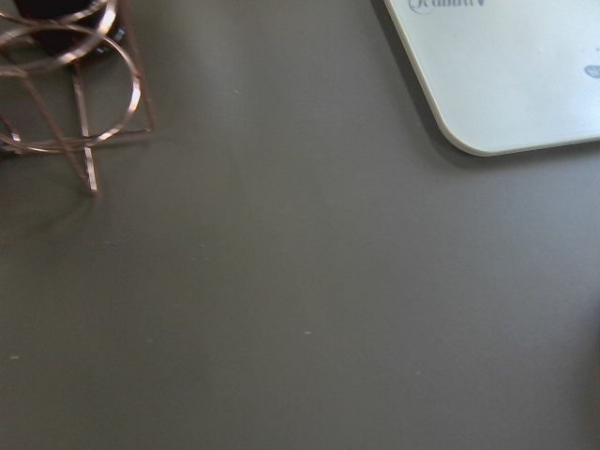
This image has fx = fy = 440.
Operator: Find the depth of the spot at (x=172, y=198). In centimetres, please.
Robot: 29.8cm
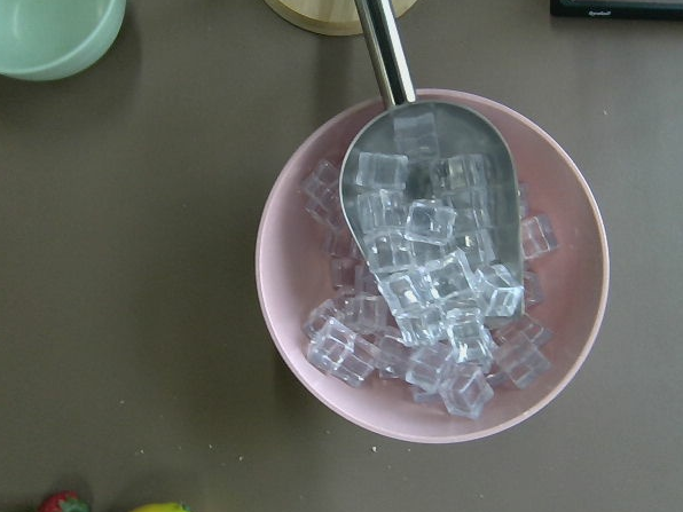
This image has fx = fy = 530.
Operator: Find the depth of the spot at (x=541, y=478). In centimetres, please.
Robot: 38.5cm
